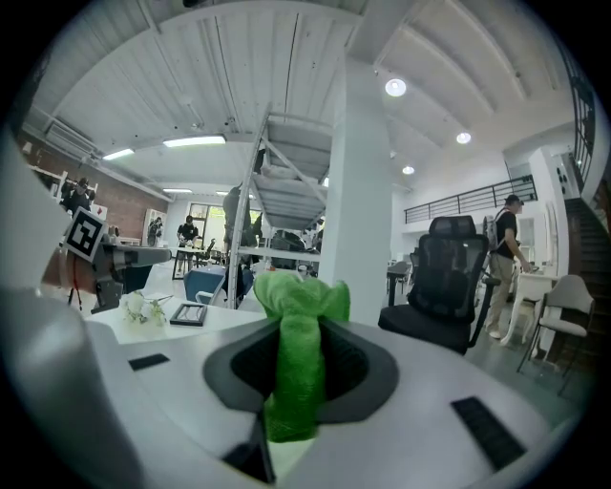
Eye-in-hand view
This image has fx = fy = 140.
Operator: Determine whether the point at column 295, row 283 or the point at column 389, row 152 is closer to the camera. Answer in a sentence.
Robot: Between the point at column 389, row 152 and the point at column 295, row 283, the nearer to the camera turns out to be the point at column 295, row 283.
Operator: nearer the camera? the point at column 307, row 207 or the point at column 367, row 223
Answer in a sentence.
Robot: Of the two, the point at column 307, row 207 and the point at column 367, row 223, the one nearest the camera is the point at column 367, row 223.
Operator: At what distance from the camera does the point at column 355, row 210 appear? Answer in a sentence.
Robot: The point at column 355, row 210 is at a depth of 21.0 inches.
Operator: Would you say the point at column 260, row 166 or the point at column 207, row 209 is farther from the camera? Answer in a sentence.
Robot: Between the point at column 260, row 166 and the point at column 207, row 209, the more distant from the lens is the point at column 207, row 209.
Operator: Determine the distance from the point at column 355, row 210 to the point at column 307, row 207. Answer in a sentence.
Robot: Going straight from the point at column 355, row 210 to the point at column 307, row 207 covers 31.0 inches.
Operator: How far from the point at column 367, row 223 is the point at column 260, row 166? Reply in plain English.
Robot: Straight-line distance, the point at column 260, row 166 to the point at column 367, row 223: 35.9 inches.
Operator: How far is the point at column 207, row 209 from the point at column 389, row 152? Reply in plain English.
Robot: Straight-line distance, the point at column 207, row 209 to the point at column 389, row 152: 216.5 inches.
